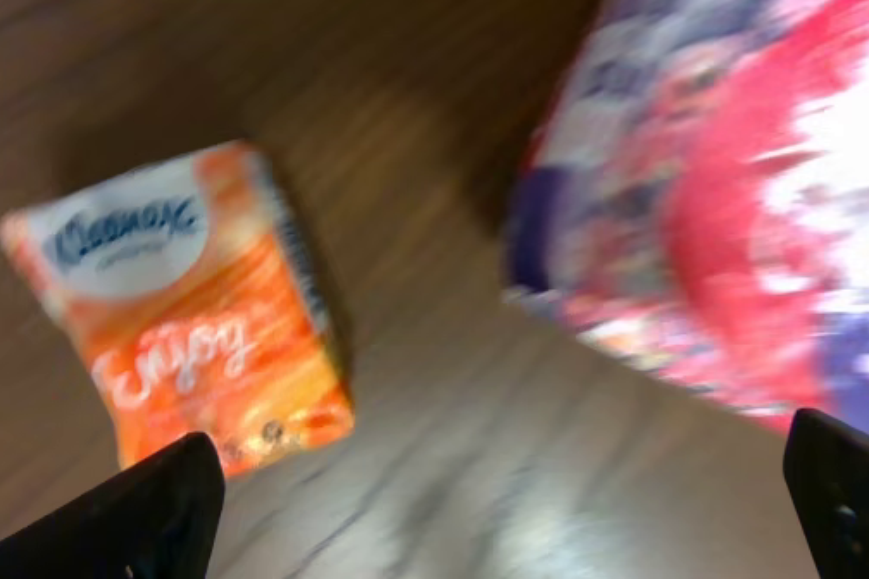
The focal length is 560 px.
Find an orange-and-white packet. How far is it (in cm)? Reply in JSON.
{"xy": [161, 259], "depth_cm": 12.0}
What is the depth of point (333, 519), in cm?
17.2
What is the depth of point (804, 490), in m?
0.09
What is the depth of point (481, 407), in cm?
17.6
